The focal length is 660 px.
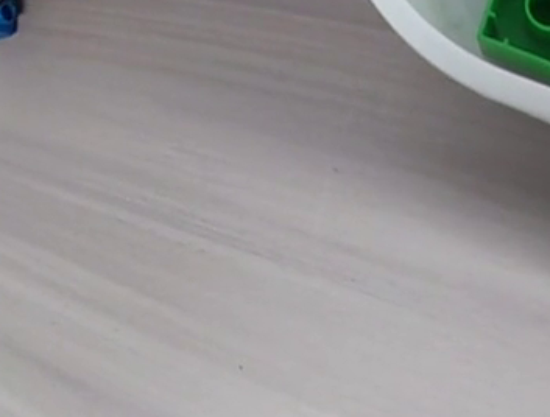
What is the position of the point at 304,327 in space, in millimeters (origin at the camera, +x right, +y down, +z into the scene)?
(9, 37, 202)

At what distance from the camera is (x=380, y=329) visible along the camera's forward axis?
0.631ft

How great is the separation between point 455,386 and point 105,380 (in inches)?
4.95

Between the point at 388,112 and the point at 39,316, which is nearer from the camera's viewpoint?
the point at 388,112

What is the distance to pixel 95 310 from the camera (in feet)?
0.762

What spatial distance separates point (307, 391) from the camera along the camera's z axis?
0.201 meters

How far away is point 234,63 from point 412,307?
95 mm

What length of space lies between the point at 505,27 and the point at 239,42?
0.088 m

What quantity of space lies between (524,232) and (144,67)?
137 mm

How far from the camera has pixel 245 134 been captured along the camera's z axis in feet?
0.686

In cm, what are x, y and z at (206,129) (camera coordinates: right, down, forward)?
(-2.2, -2.6, 21.4)

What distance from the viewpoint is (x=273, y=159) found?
205mm

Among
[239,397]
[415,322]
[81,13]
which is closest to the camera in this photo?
[415,322]

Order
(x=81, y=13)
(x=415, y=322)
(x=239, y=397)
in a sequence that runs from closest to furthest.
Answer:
(x=415, y=322), (x=239, y=397), (x=81, y=13)

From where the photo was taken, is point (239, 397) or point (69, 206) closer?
point (239, 397)

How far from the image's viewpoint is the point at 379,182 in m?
0.192

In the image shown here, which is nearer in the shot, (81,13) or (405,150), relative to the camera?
(405,150)

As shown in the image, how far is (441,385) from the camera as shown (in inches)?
7.28

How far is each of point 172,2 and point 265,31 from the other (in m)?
0.038

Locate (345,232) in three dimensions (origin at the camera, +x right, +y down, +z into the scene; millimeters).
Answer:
(21, 7, 197)

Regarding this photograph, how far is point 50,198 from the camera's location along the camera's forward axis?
0.240m

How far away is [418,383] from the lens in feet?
0.616
